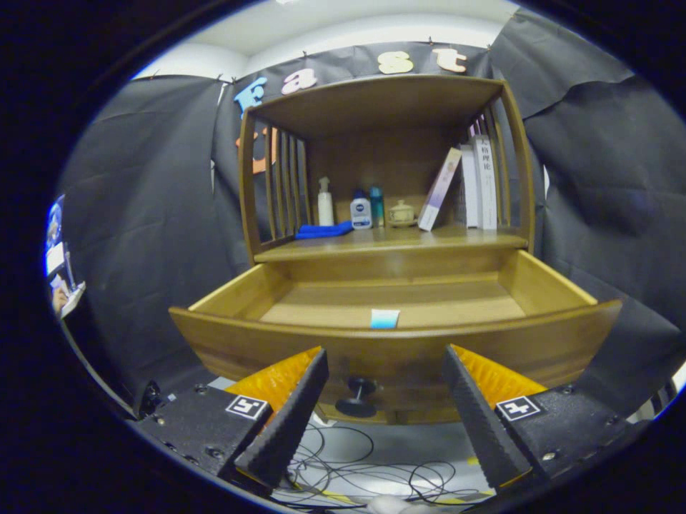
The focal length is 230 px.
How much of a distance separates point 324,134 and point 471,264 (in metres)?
0.620

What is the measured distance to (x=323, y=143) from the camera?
27.08 inches

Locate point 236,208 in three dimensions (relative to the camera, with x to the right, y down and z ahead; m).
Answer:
(-0.613, -0.307, 1.163)

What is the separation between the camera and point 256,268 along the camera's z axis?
431mm

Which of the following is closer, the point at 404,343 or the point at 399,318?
the point at 404,343

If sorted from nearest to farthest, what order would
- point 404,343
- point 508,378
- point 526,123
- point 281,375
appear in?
point 508,378 < point 281,375 < point 404,343 < point 526,123

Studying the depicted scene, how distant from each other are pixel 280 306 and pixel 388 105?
59.3 centimetres

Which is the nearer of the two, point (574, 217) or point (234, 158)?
point (574, 217)

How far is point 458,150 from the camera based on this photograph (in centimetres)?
44.3

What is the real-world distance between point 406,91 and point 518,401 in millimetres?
582

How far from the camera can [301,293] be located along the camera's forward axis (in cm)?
51.7

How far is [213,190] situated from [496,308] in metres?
1.453

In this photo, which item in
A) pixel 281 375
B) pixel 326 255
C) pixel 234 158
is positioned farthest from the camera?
pixel 234 158

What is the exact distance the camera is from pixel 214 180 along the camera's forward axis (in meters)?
1.146

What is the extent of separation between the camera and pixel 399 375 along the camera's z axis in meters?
0.165

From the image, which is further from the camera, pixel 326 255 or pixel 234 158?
pixel 234 158

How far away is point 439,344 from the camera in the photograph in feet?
0.479

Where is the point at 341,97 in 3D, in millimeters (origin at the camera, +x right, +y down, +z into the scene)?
(-29, -412, 397)

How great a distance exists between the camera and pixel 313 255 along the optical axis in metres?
0.415

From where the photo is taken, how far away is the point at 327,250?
0.424 metres

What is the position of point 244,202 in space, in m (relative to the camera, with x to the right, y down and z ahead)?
(-0.210, -0.126, 0.432)

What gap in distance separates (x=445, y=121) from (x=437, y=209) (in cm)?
35.0

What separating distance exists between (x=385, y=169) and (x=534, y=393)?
2.363 feet
